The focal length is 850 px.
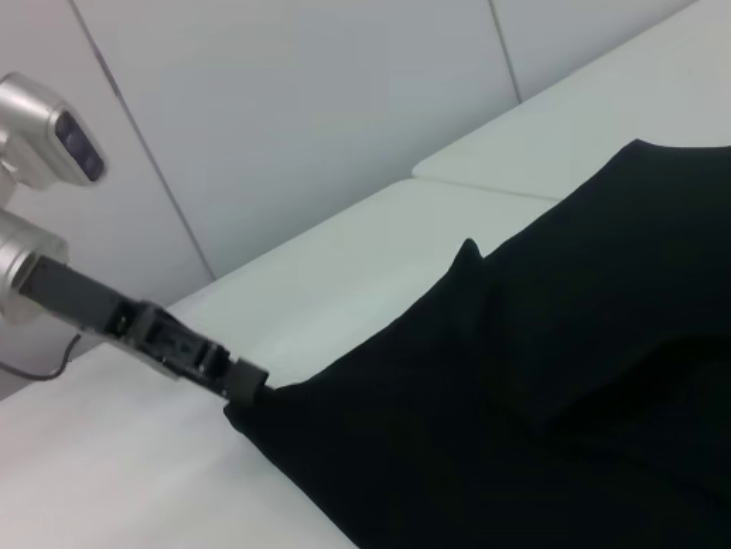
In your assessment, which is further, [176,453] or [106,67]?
[106,67]

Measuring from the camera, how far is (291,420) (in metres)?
0.504

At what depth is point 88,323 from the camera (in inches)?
18.87

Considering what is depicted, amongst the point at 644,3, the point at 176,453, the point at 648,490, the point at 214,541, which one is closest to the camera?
the point at 648,490

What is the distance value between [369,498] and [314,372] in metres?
0.159

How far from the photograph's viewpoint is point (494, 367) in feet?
1.561

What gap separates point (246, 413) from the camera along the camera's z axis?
1.732 ft

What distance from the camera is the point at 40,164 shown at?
21.29 inches

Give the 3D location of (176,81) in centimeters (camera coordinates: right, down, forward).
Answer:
(-17.4, -17.8, 79.9)

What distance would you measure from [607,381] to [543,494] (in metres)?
0.081

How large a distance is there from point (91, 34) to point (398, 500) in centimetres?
53.8

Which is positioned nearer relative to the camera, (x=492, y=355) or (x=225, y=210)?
(x=492, y=355)

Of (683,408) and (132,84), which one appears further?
(132,84)

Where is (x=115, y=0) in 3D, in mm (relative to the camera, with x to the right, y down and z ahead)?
(-218, -239, 763)

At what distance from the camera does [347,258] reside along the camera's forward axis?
28.73 inches

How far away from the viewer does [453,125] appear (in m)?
0.928

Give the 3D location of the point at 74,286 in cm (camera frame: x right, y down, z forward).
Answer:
(-16.1, 0.7, 48.5)

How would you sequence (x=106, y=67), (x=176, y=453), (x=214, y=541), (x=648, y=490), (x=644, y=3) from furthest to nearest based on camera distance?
1. (x=644, y=3)
2. (x=106, y=67)
3. (x=176, y=453)
4. (x=214, y=541)
5. (x=648, y=490)

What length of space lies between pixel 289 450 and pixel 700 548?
234mm

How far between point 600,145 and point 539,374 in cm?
34.8

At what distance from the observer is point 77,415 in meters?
0.651

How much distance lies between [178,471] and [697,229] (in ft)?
1.153

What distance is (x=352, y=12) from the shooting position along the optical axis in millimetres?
852
